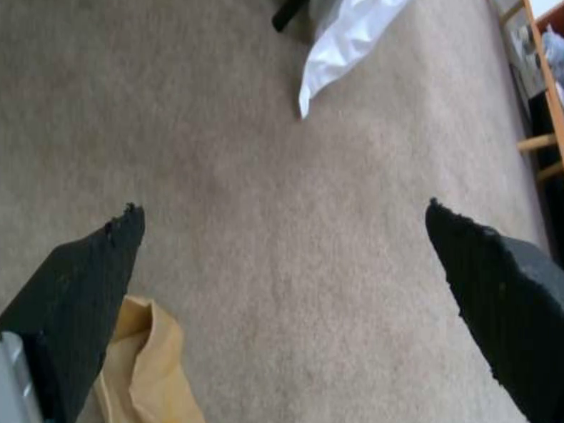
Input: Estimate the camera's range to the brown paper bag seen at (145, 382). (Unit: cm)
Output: Roughly 31.9 cm.
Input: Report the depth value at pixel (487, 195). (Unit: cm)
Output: Roughly 116.8 cm.
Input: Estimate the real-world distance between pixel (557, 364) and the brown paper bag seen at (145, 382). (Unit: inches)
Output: Roughly 12.6 in.
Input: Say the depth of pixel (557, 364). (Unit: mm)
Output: Roughly 76 mm.
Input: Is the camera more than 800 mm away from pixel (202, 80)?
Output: No.
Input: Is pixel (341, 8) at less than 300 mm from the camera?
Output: No.
